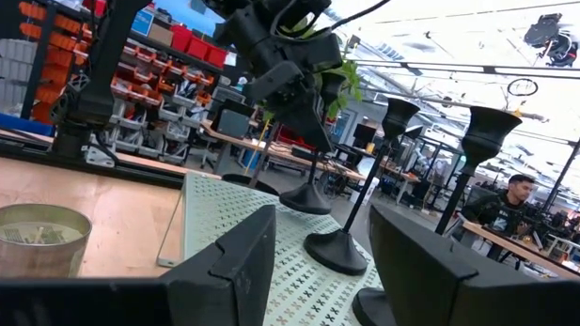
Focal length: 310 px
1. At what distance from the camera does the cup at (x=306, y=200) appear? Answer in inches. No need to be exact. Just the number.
16
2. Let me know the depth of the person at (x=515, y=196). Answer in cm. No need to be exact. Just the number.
264
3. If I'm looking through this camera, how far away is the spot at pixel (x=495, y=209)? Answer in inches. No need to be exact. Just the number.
98
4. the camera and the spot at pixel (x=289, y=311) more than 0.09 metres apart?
yes
